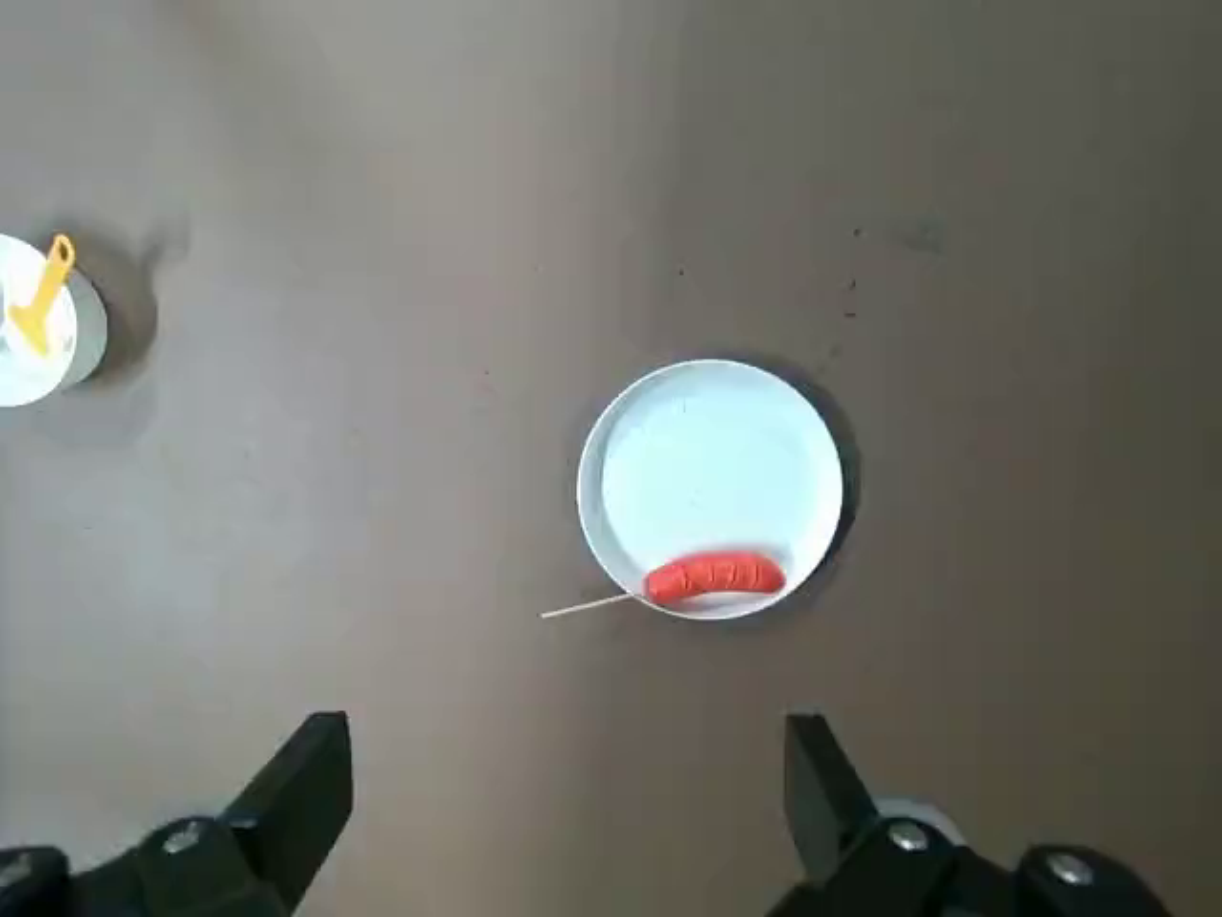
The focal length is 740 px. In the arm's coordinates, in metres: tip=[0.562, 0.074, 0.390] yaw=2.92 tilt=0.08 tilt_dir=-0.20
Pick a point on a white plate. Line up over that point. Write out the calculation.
White plate: pixel (711, 457)
Where the gripper would land: (646, 475)
Error right in the picture ≈ 0.046 m
Error up in the picture ≈ 0.013 m
Picture right, in the arm's axes = (cos(yaw), sin(yaw)) = (cos(2.92), sin(2.92)) = (-0.976, 0.220)
Picture up, in the arm's axes = (-sin(yaw), cos(yaw)) = (-0.220, -0.976)
Move = error right × picture right + error up × picture up = 0.046 × (-0.976, 0.220) + 0.013 × (-0.220, -0.976) = (-0.048, -0.003) m
Target = tip + move = (0.562, 0.074) + (-0.048, -0.003) = (0.514, 0.071) m
Length of the move = √((-0.048)² + (-0.003)²) = 0.048 m
Lined up to begin with (within 0.02 m)? 0.048 ≥ 0.02, so no
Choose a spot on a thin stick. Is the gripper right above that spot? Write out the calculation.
Thin stick: pixel (621, 597)
Where the gripper would land: (646, 475)
Error right in the picture ≈ -0.018 m
Error up in the picture ≈ -0.089 m
Picture right, in the arm's axes = (cos(yaw), sin(yaw)) = (cos(2.92), sin(2.92)) = (-0.976, 0.220)
Picture up, in the arm's axes = (-sin(yaw), cos(yaw)) = (-0.220, -0.976)
Move = error right × picture right + error up × picture up = -0.018 × (-0.976, 0.220) + (-0.089) × (-0.220, -0.976) = (0.037, 0.083) m
Target = tip + move = (0.562, 0.074) + (0.037, 0.083) = (0.599, 0.157) m
Length of the move = √(0.037² + 0.083²) = 0.091 m
Lined up (within 0.02 m)? 0.091 ≥ 0.02, so no
